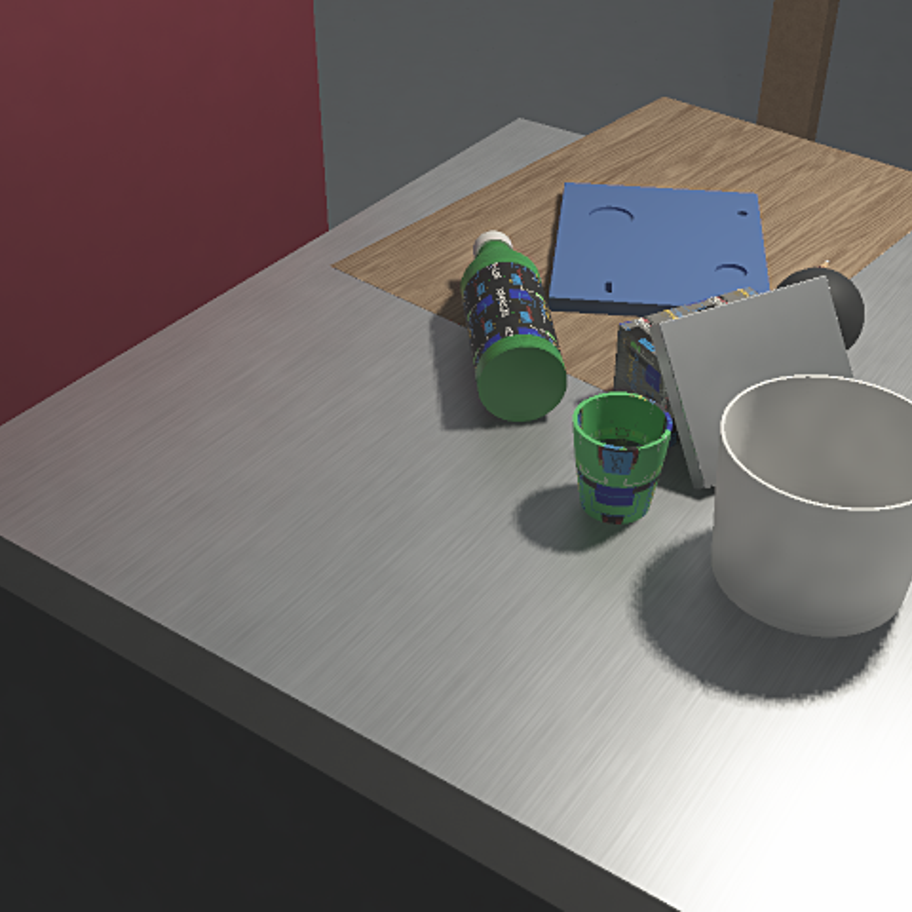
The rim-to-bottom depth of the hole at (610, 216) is 0.003 m.
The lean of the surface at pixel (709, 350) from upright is 37 degrees.
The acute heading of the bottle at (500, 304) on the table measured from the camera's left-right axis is 85 degrees.
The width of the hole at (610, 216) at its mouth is 0.037 m.
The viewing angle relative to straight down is 53 degrees.
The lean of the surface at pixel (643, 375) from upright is 0 degrees.
